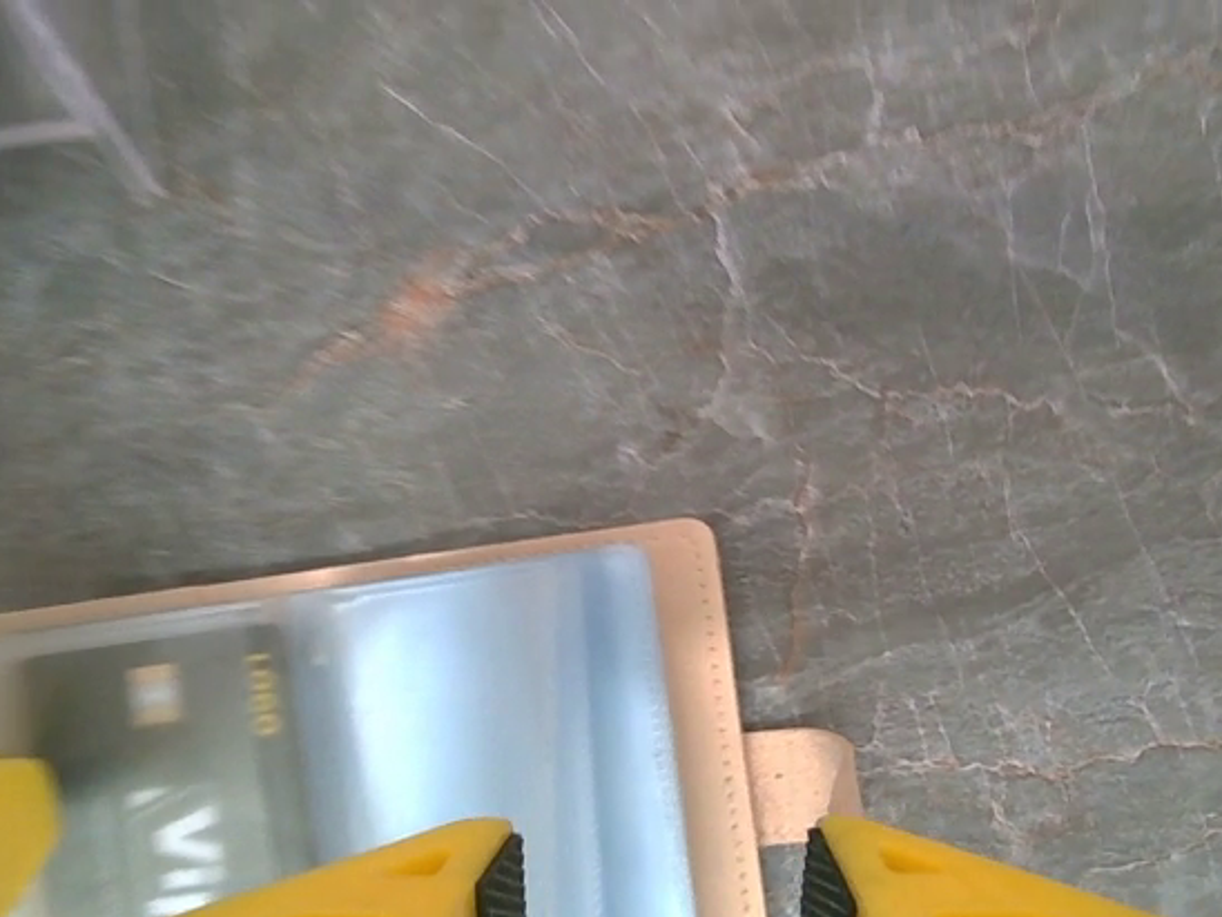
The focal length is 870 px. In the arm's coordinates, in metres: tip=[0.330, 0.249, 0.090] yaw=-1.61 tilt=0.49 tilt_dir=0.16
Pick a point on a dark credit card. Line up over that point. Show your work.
Dark credit card: at (150, 739)
Where the gripper would land: (702, 727)
Offset right in the picture ≈ -0.105 m
Offset up in the picture ≈ -0.003 m
Picture right, in the arm's axes = (cos(yaw), sin(yaw)) = (cos(-1.61), sin(-1.61)) = (-0.039, -0.999)
Picture up, in the arm's axes = (-sin(yaw), cos(yaw)) = (0.999, -0.039)
Move = offset right · picture right + offset up · picture up = -0.105 · (-0.039, -0.999) + (-0.003) · (0.999, -0.039) = (0.001, 0.105) m
Goal = tip + move = (0.330, 0.249) + (0.001, 0.105) = (0.331, 0.354) m
Distance to move = √(0.001² + 0.105²) = 0.105 m
Lined up before the move (within 0.02 m)? 0.105 ≥ 0.02, so no
